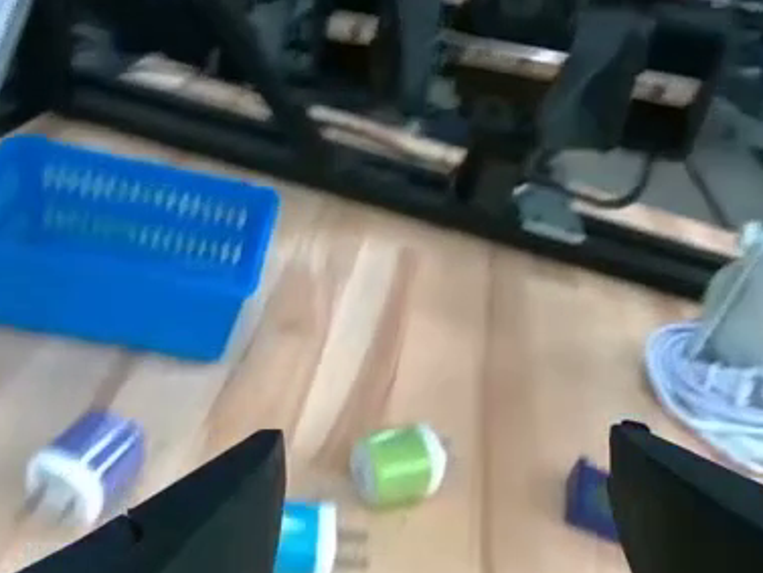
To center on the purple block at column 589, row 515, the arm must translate right.
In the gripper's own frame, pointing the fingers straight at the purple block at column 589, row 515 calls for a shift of 8 centimeters to the right and 13 centimeters down.
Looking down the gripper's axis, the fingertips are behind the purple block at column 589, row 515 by 18 centimeters.
